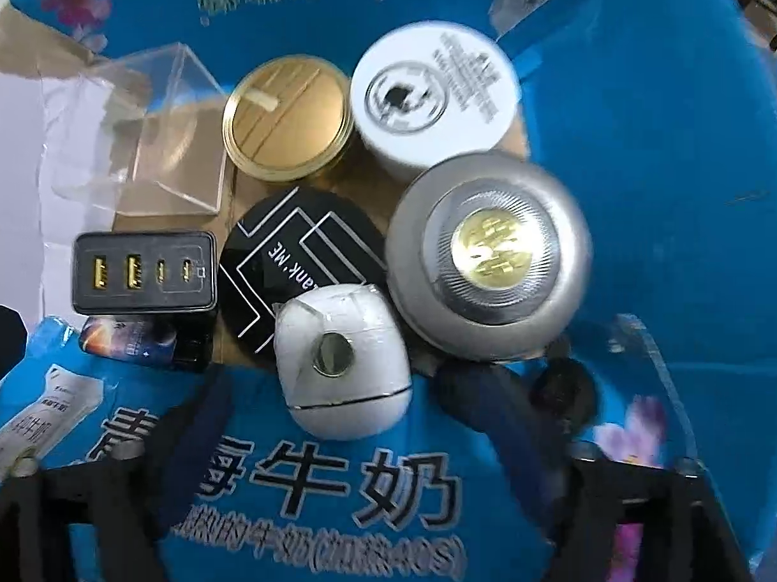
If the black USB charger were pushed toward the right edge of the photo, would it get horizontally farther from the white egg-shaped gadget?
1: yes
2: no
2

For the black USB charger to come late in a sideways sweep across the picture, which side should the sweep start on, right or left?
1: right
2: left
1

